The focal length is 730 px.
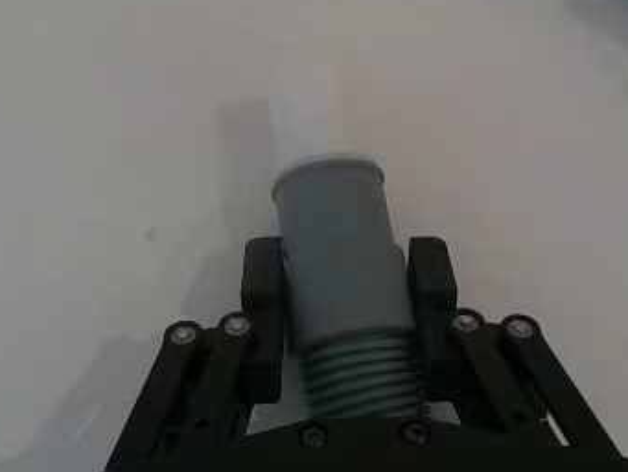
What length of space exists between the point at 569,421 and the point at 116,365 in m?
0.095

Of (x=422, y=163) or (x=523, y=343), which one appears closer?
(x=523, y=343)

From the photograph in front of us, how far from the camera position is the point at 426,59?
0.204 meters

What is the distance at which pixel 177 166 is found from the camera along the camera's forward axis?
0.605ft

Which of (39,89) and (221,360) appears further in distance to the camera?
(39,89)

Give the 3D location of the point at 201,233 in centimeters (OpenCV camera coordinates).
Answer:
(-2.7, -0.1, 17.7)

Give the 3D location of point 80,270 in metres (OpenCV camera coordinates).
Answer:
(-0.055, 0.008, 0.172)

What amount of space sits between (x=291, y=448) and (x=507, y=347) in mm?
55

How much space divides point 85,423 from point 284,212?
0.064 metres

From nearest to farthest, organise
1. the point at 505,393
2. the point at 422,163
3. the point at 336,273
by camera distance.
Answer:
the point at 505,393 → the point at 336,273 → the point at 422,163

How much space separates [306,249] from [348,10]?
0.271 feet

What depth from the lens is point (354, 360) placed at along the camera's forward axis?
15.3 cm

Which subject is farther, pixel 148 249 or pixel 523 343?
pixel 148 249

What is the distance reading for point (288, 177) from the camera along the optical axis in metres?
0.175

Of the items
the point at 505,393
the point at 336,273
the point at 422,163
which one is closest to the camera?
the point at 505,393

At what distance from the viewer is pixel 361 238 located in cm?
16.4

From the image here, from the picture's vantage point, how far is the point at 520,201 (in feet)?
0.618

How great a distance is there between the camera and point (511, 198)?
188mm

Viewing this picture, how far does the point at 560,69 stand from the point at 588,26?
0.021 metres

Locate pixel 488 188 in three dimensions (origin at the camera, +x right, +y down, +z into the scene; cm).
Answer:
(4.6, -1.2, 18.9)

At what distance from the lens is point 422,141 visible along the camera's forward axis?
19.2 cm

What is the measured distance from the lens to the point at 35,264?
172mm
